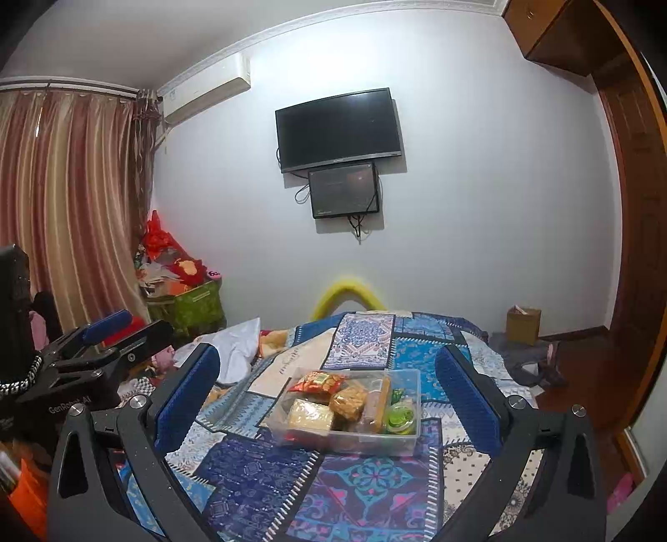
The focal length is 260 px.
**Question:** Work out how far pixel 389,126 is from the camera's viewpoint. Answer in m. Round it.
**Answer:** 1.2 meters

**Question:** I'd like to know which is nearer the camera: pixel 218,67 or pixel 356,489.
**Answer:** pixel 356,489

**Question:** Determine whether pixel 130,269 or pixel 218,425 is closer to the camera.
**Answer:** pixel 218,425

